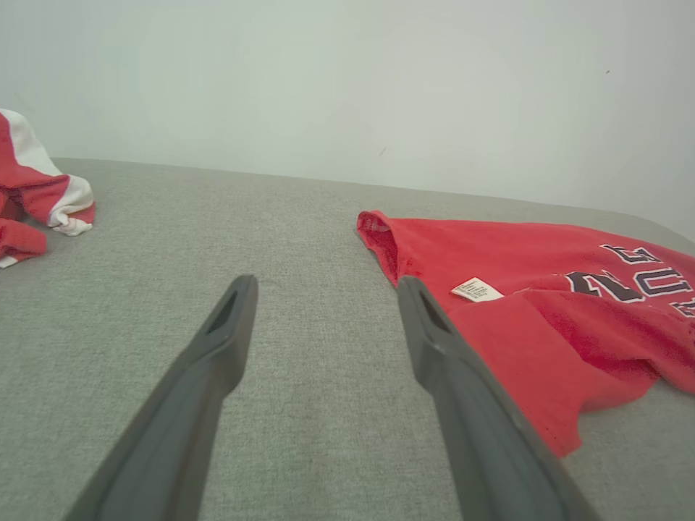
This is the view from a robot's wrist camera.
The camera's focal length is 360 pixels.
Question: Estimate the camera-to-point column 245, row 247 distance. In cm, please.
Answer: 27.6 cm.

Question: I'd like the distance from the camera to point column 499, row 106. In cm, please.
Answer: The depth is 65.1 cm.

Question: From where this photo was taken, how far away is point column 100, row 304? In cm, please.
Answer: 20.1 cm or so.

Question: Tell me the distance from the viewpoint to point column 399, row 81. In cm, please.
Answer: Somewhere near 59.2 cm.

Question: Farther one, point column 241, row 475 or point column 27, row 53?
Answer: Point column 27, row 53 is the more distant one.

